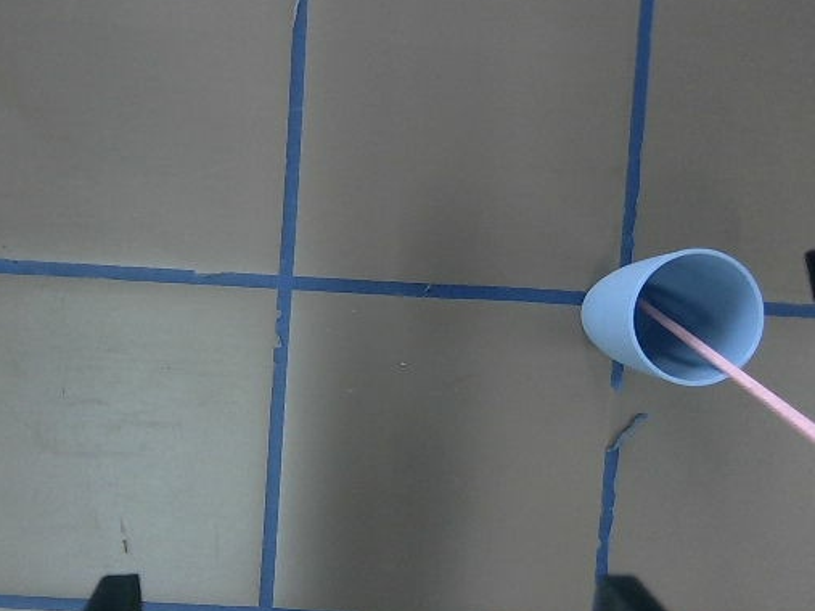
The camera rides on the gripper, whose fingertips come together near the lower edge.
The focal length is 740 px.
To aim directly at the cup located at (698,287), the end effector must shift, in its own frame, up.
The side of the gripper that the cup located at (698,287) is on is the right.
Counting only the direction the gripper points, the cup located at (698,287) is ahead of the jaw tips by 12 in.
